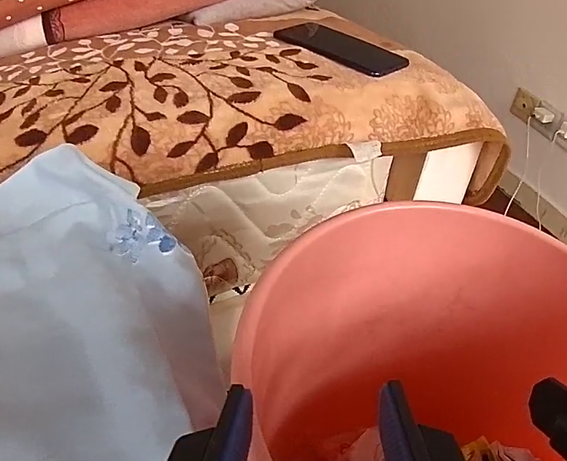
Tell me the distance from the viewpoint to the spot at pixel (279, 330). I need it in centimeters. 19.6 cm
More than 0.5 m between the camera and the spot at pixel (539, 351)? No
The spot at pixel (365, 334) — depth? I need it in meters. 0.275 m
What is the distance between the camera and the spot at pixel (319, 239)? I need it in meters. 0.210 m
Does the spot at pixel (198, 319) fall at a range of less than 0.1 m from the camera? No
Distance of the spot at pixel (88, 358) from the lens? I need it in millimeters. 186 mm
